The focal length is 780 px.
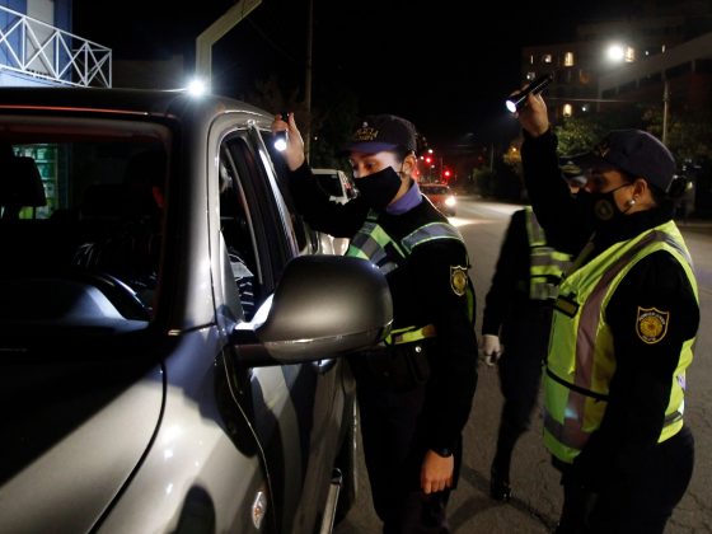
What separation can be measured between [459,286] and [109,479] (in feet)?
4.94

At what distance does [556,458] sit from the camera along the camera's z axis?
2.59 metres

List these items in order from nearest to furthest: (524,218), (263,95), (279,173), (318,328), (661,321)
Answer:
(318,328) < (661,321) < (279,173) < (524,218) < (263,95)

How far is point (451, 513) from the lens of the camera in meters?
4.02

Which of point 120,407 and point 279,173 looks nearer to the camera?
point 120,407

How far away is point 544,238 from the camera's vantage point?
3.99 meters

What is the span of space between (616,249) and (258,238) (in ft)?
3.81

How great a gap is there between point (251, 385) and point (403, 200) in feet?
3.92

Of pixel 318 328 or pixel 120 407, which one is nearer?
pixel 120 407

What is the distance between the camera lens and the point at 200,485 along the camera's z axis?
138cm

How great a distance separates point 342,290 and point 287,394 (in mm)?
525

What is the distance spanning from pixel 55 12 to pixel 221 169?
17595 millimetres

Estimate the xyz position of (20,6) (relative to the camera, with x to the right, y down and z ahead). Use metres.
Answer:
(-7.23, -5.61, 16.66)

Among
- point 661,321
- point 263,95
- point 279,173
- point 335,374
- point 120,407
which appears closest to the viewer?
point 120,407

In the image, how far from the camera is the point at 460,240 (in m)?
2.62

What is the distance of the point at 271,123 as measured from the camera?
10.5 feet

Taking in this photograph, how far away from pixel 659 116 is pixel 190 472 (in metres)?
39.6

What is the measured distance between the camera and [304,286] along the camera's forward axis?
5.42ft

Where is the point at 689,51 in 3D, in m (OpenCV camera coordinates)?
(19.81, -12.79, 46.23)

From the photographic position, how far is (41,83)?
553 inches

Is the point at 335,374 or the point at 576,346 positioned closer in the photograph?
the point at 576,346

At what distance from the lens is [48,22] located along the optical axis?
17.7 m

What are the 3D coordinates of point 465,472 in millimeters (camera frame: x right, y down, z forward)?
(645, 1204, 4554)
